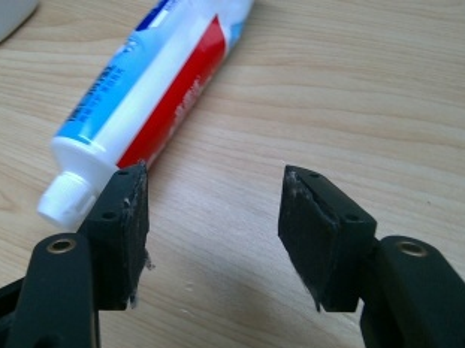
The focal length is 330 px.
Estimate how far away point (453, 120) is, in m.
0.164
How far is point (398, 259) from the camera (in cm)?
6.4
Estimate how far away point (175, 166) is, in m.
0.155
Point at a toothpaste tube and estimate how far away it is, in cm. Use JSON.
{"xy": [114, 133], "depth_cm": 12.1}
